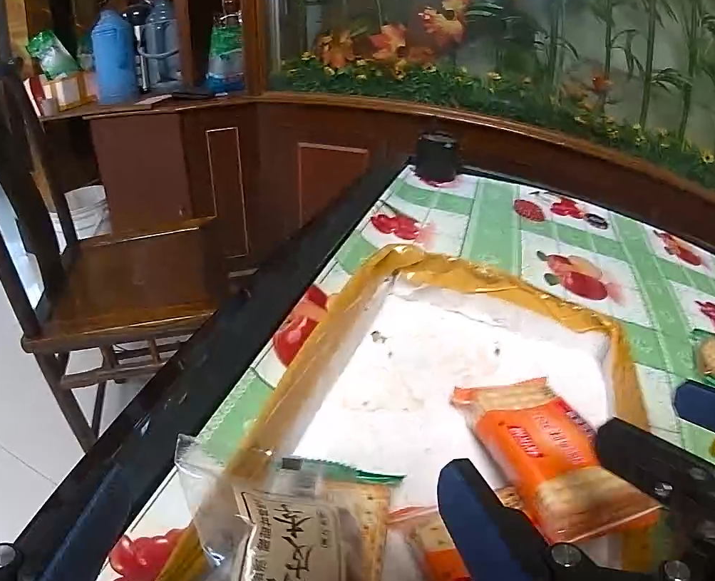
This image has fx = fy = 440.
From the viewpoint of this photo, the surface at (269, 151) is 4.5 ft away.
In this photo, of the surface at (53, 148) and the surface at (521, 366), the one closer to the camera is the surface at (521, 366).
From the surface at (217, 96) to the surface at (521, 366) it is 4.4 ft.
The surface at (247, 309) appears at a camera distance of 1.0 ft.
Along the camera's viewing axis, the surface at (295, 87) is 4.2 ft out.
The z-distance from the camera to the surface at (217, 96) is 4.2 ft.
